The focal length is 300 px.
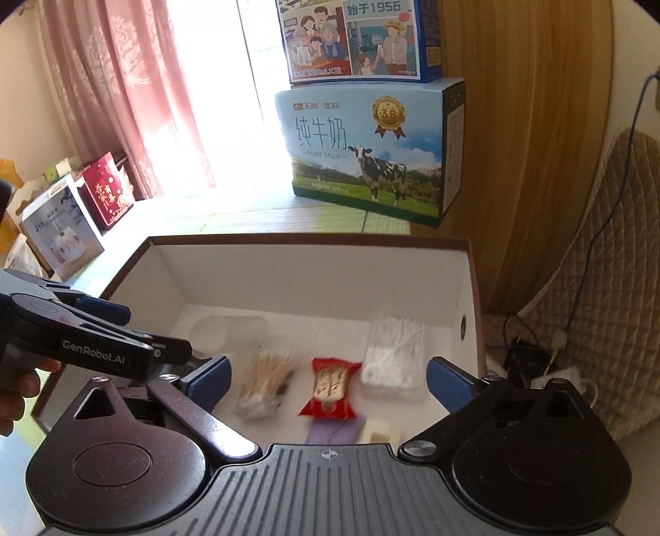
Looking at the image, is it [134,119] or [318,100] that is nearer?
[318,100]

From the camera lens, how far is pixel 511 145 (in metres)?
0.451

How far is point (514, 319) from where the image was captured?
62.5cm

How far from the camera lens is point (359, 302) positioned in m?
0.290

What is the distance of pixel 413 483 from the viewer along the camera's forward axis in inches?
1.85

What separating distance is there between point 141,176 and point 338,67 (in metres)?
1.459

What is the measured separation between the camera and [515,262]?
635 mm

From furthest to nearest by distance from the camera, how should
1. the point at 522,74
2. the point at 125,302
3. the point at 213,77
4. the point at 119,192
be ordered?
the point at 213,77 → the point at 119,192 → the point at 522,74 → the point at 125,302

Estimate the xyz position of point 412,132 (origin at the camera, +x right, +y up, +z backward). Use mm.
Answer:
(98, 180, -323)

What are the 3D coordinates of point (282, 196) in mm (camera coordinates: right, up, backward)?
(-82, 158, -529)

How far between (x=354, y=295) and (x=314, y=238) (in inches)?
2.71

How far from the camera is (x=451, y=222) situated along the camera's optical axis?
600 millimetres

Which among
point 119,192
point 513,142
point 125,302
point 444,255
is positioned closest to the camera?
point 444,255

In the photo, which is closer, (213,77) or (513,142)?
(513,142)

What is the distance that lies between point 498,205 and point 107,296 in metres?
0.660

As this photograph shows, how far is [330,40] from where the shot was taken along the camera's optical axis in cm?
31.4

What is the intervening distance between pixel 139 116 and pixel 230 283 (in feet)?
4.782

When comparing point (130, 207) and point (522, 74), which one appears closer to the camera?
point (522, 74)

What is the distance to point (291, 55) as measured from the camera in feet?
1.176

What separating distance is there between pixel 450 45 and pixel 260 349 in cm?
51.6

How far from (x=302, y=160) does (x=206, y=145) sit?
1.072 metres

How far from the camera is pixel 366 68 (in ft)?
1.059

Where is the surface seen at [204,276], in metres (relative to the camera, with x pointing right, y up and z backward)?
(-0.135, 0.010, -0.317)
